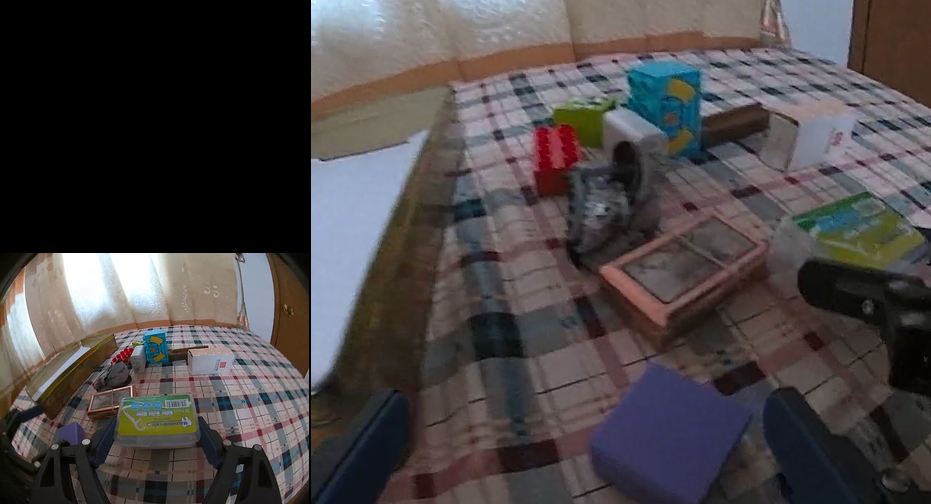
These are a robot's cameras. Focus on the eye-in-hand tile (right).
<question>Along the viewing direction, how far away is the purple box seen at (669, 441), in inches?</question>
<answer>Close to 4.5 in.</answer>
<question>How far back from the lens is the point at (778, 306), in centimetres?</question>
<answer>The point at (778, 306) sits about 18.1 cm away.</answer>
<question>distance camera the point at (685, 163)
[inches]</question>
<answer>About 11.2 in.</answer>
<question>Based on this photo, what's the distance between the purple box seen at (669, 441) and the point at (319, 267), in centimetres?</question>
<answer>It's about 21.0 cm.</answer>
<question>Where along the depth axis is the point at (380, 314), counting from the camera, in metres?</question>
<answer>It's roughly 0.126 m from the lens.</answer>
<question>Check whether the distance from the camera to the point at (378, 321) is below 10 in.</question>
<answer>Yes.</answer>
